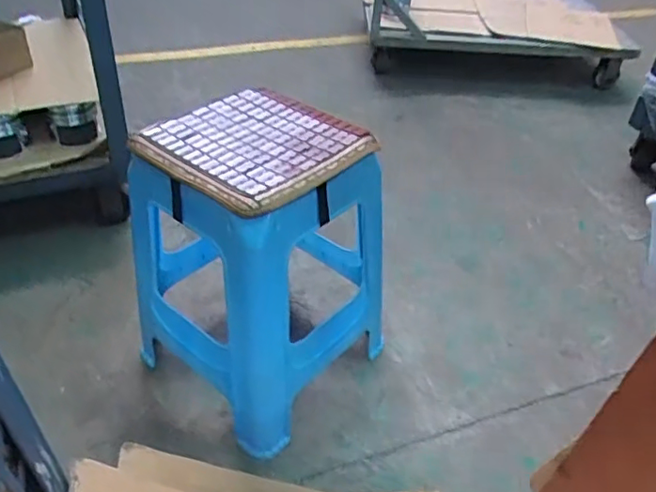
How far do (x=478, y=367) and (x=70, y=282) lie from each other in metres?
0.843

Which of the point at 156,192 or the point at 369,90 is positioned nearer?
the point at 156,192

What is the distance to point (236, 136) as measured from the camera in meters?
0.810

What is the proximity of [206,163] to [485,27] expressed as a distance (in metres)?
1.429

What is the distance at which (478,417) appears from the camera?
100.0 centimetres

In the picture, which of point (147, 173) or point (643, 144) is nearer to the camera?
point (147, 173)

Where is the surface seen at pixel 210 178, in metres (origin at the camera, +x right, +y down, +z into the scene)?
(-0.151, -0.086, 0.714)

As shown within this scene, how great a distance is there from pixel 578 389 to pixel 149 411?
2.578 feet

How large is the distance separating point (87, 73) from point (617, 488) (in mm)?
1217

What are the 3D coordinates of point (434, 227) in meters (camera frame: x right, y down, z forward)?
(0.283, -0.049, 1.480)

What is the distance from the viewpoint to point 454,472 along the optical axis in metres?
0.928

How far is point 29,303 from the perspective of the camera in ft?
3.595

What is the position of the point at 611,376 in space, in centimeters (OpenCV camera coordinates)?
(54.7, 25.3, 107.9)

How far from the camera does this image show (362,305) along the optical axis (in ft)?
3.309

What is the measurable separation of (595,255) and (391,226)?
1.648 ft

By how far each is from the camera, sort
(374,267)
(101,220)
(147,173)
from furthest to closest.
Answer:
(101,220) > (374,267) > (147,173)

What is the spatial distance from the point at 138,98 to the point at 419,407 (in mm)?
1302

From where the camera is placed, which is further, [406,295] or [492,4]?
[492,4]

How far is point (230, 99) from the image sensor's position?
88.0 cm

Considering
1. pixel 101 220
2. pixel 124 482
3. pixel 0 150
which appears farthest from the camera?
pixel 101 220

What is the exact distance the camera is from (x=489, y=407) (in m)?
1.018

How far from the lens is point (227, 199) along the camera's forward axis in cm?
68.8

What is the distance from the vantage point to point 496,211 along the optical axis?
152.5cm
